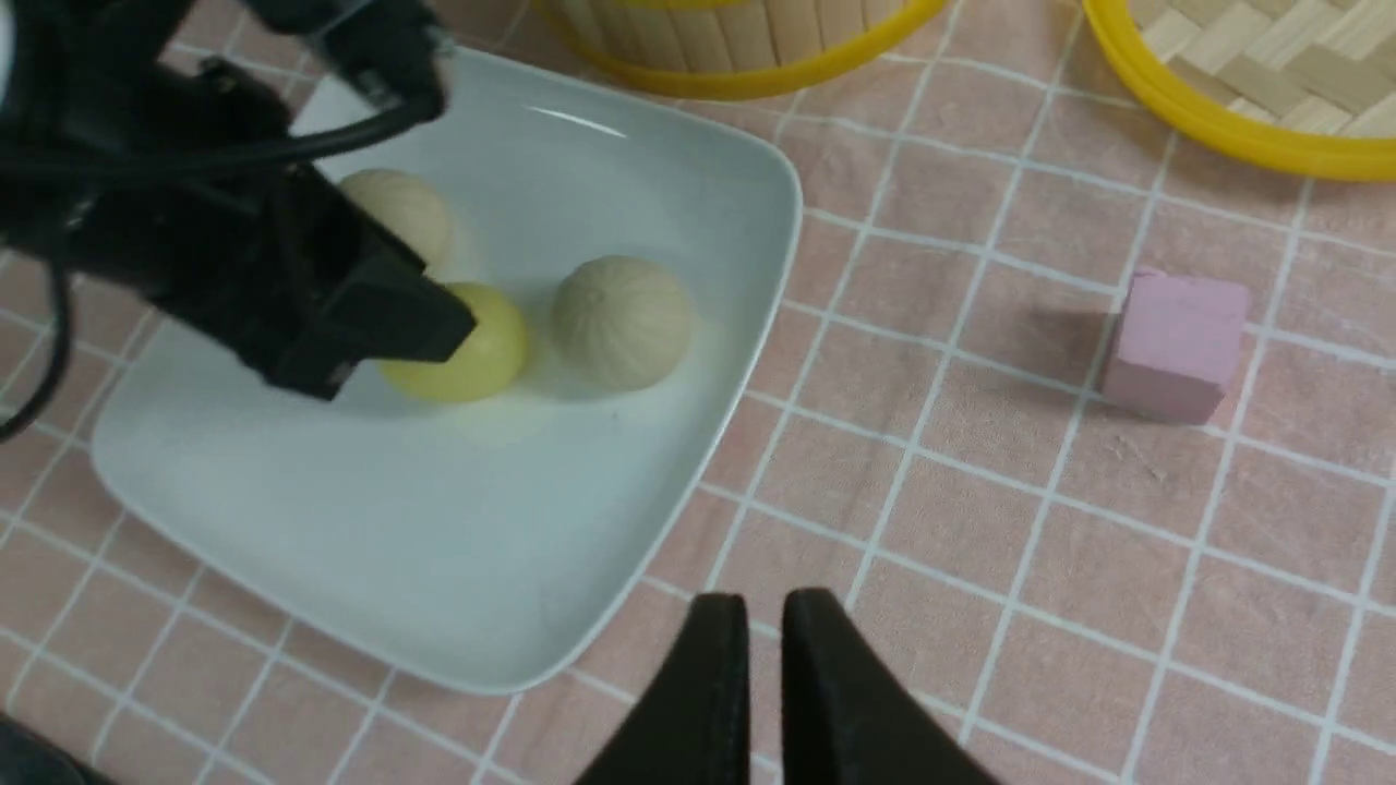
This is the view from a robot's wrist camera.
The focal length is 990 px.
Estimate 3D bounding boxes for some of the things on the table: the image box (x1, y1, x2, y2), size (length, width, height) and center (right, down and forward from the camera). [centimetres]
- pink cube: [1102, 268, 1250, 424]; [3.9, 3.5, 3.5]; [15.4, -1.3, 32.2] cm

